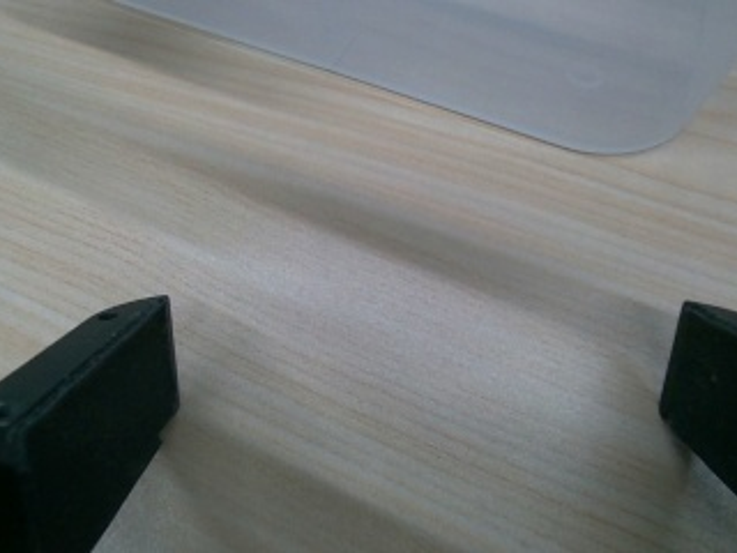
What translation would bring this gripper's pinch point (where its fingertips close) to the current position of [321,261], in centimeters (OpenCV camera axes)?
(-1.9, -1.2, 0.1)

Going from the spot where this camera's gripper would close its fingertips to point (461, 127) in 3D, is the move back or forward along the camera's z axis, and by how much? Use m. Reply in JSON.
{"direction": "forward", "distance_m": 0.018}

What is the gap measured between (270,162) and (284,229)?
2.0 cm

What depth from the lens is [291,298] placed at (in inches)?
4.29

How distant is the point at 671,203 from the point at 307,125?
9.2 centimetres

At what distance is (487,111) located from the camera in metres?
0.133

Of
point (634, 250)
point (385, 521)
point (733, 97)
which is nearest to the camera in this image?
point (385, 521)

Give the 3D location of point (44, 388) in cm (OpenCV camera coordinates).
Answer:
(-3.7, 1.3, 5.7)

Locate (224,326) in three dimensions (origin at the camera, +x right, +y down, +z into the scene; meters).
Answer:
(-0.031, 0.011, 0.106)

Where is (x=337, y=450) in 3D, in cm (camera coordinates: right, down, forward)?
(-0.6, 3.3, 9.5)

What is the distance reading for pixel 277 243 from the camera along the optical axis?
11.5 cm

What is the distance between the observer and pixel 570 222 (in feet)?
0.385

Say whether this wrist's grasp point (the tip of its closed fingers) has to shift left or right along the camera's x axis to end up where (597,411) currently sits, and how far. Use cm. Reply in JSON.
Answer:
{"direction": "right", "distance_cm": 3.7}

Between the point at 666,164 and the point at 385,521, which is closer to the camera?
the point at 385,521

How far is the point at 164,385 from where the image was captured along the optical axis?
7.9 cm

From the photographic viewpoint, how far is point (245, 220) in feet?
0.386

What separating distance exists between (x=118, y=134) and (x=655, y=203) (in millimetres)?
136

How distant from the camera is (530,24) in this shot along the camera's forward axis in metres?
0.148

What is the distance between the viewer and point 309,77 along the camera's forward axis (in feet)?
0.454

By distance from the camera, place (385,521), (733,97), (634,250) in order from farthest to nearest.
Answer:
(733,97), (634,250), (385,521)

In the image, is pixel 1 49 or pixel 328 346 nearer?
pixel 328 346

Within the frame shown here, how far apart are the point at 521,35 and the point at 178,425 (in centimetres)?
13.8

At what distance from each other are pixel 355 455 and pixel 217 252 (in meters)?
0.054

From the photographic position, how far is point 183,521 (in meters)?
0.090

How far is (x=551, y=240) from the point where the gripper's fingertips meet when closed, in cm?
3.8

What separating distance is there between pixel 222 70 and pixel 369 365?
0.094 metres

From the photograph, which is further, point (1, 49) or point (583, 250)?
point (1, 49)
